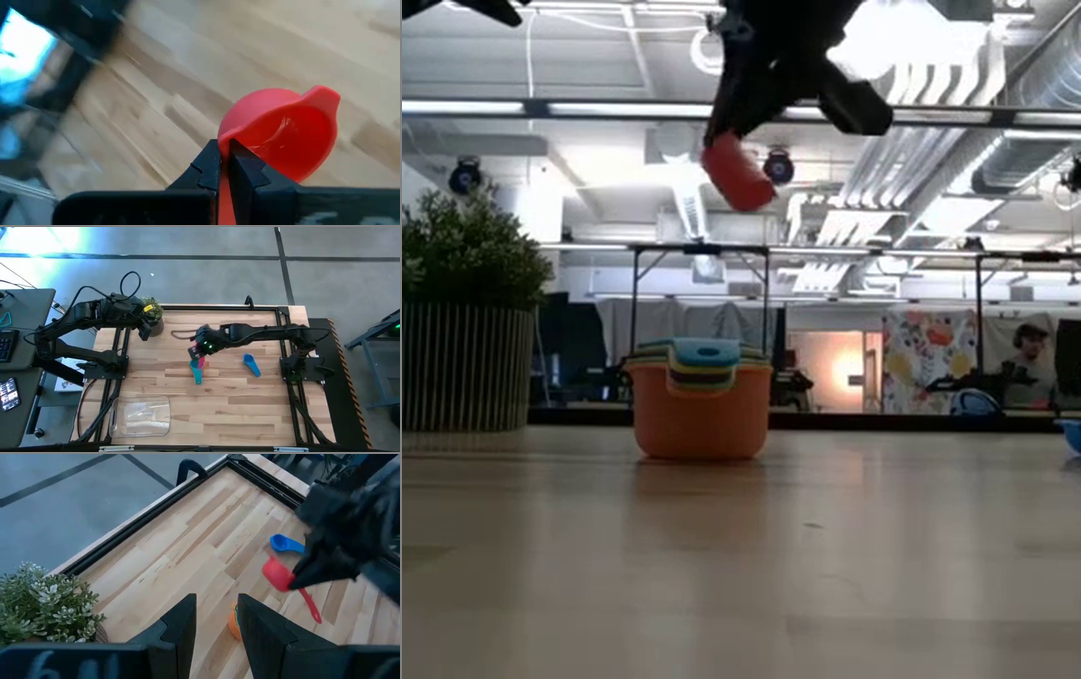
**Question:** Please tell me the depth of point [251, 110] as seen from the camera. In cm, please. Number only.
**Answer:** 10.1

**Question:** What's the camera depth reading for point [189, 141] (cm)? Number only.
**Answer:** 34.2

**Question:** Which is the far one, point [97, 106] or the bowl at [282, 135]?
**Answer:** point [97, 106]

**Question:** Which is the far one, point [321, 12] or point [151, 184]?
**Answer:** point [151, 184]

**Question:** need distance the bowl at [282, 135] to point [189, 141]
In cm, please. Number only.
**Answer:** 22.5

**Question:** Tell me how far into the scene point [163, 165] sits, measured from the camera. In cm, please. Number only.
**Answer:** 35.8

